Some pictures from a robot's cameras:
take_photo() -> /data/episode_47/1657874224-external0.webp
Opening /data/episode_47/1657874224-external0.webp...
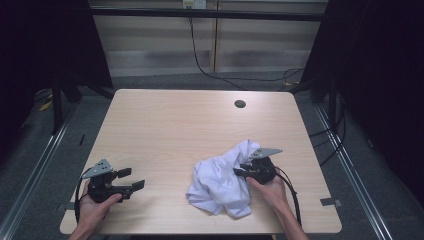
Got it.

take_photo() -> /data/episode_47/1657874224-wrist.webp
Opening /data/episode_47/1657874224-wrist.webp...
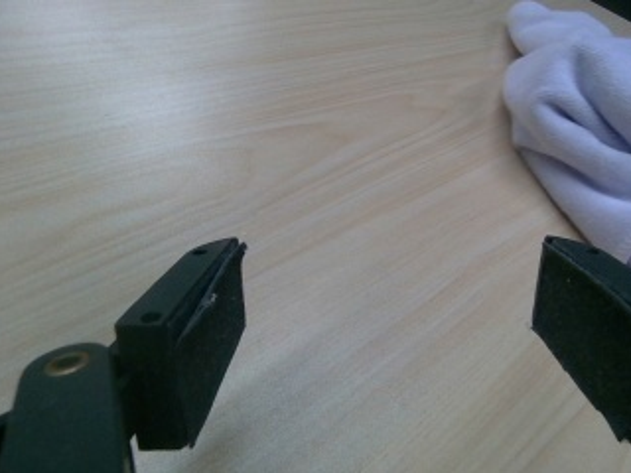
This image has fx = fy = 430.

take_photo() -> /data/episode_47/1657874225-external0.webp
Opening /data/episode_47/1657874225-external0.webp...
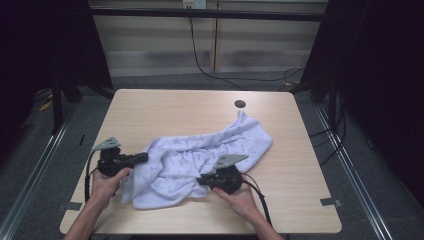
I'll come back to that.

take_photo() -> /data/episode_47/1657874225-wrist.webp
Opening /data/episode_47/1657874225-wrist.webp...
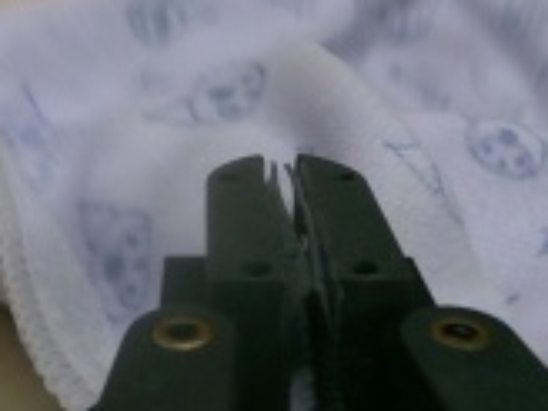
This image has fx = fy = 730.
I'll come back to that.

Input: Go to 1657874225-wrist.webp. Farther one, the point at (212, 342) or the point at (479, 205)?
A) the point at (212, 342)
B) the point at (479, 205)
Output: B)
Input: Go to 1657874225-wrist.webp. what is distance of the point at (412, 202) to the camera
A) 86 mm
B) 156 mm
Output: B)
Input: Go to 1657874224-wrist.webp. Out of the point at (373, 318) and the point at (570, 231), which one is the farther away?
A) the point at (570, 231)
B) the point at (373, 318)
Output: A)
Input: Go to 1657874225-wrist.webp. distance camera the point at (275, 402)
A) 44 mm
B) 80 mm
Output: B)
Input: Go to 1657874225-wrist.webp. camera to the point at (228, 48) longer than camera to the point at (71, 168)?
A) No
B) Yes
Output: B)
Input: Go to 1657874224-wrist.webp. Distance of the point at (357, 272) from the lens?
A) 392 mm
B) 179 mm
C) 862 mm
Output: B)
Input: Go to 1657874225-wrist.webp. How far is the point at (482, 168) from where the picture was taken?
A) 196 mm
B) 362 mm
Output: A)
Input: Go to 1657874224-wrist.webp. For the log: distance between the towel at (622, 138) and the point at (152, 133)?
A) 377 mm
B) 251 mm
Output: B)
